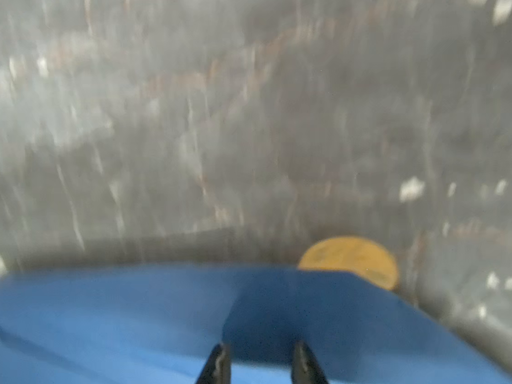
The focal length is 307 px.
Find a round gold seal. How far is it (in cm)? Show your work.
Pixel: (350, 263)
Edges: (309, 248), (398, 269)
Size in the image = sqrt((398 - 309)**2 + (269 - 248)**2) = 91 px
Physical size ~ 2.8 cm
Depth = focal length * physical size / size in the image = 307 * 2.8 / 91 = 9.4 cm
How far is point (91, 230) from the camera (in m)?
0.099
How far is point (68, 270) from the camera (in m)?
0.101
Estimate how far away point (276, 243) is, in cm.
9.6
